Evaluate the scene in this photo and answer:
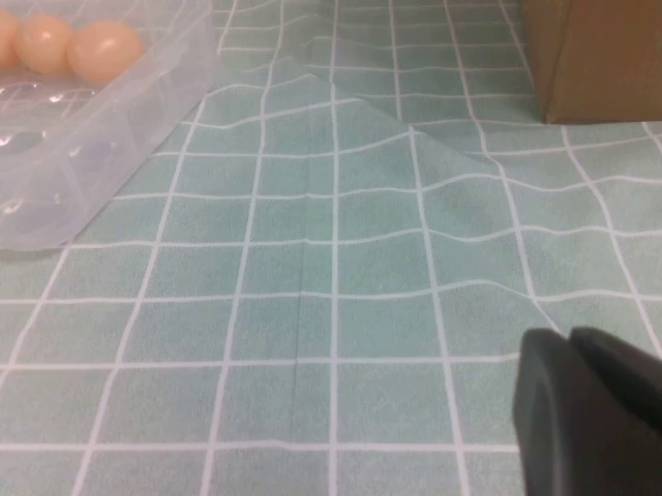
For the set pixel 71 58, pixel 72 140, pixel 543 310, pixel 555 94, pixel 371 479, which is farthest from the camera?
pixel 71 58

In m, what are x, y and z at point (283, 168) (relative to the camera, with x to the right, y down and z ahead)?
(-0.023, -0.052, 0.372)

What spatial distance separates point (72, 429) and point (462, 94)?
31.3cm

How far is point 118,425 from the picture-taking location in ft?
0.819

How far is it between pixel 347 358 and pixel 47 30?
1.084 feet

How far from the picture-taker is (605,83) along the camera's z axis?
36.7 centimetres

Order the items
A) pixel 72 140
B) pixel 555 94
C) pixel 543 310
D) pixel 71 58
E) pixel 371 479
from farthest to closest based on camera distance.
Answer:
pixel 71 58 > pixel 555 94 > pixel 72 140 > pixel 543 310 > pixel 371 479

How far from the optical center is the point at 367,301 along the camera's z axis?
0.289 m

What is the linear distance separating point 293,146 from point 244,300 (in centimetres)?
13.0

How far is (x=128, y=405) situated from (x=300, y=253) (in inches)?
4.35

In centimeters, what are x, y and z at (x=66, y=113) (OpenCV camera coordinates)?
(-17.1, -9.5, 42.1)

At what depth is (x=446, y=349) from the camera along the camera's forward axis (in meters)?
0.264

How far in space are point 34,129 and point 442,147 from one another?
0.260 meters

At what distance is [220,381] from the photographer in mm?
261

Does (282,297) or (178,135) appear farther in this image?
(178,135)

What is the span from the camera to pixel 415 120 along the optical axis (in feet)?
1.313

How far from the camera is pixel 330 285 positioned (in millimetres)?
298

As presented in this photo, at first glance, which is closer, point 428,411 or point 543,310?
point 428,411

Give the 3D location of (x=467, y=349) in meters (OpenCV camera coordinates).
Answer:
(0.061, 0.040, 0.263)

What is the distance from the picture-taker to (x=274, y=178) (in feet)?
1.201

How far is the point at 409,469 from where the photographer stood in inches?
8.86

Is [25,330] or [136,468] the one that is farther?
[25,330]

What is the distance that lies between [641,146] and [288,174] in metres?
0.205
